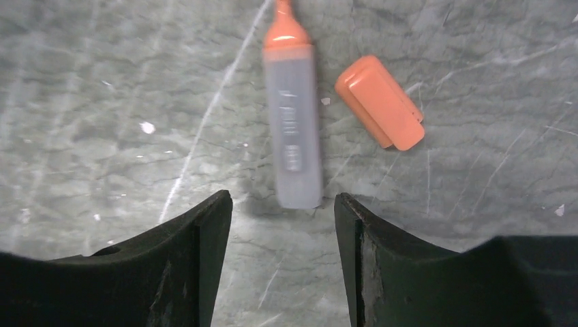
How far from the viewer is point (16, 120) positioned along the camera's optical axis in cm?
16.8

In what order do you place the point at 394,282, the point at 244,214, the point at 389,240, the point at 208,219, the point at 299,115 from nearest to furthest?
the point at 394,282 < the point at 389,240 < the point at 208,219 < the point at 299,115 < the point at 244,214

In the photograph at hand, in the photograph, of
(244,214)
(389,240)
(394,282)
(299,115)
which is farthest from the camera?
(244,214)

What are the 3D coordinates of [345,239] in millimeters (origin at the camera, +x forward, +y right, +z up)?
(115, 20, -30)

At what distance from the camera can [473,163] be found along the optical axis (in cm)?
15.0

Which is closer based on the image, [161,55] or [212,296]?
[212,296]

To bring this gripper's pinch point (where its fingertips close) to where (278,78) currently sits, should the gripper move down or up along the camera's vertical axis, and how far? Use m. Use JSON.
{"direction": "up", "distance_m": 0.057}

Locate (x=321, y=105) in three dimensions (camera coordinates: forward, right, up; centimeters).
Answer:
(15.0, 1.4, 2.8)

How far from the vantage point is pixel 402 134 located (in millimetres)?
132

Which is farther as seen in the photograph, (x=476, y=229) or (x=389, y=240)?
(x=476, y=229)

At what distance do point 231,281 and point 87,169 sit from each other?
0.11 m

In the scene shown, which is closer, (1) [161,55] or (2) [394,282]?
(2) [394,282]

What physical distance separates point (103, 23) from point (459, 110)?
7.28 inches

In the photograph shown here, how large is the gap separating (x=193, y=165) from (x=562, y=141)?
0.19m

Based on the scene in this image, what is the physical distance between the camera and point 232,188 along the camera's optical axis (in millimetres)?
166

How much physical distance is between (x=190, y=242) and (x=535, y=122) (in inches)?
6.44

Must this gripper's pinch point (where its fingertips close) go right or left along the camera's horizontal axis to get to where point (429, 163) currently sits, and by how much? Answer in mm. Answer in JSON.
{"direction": "right", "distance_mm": 75}

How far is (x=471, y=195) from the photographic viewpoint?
154mm

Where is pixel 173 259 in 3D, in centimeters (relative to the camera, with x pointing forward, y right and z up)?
(7.9, -3.3, -2.6)

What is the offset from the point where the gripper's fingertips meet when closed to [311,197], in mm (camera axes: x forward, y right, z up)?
(0, 14, 1)

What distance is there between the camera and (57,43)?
0.508 feet

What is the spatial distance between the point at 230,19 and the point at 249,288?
0.499 ft

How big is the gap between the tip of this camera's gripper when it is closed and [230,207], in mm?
27

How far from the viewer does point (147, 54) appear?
15.2 centimetres

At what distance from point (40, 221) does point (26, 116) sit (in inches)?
2.58

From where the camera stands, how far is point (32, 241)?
0.19m

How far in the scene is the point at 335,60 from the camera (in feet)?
0.47
